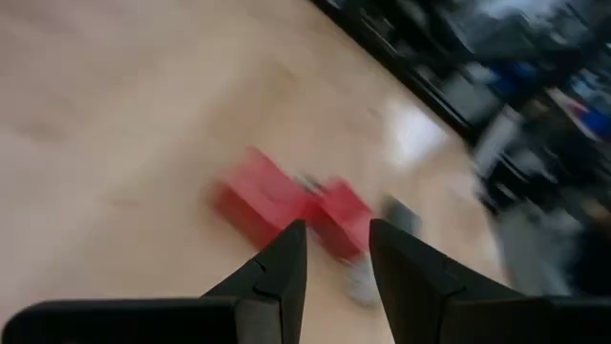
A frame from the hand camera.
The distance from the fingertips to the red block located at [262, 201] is 9.2 centimeters.
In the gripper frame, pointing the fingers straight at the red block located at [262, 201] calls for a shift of 3.9 centimeters left and 2.6 centimeters down.
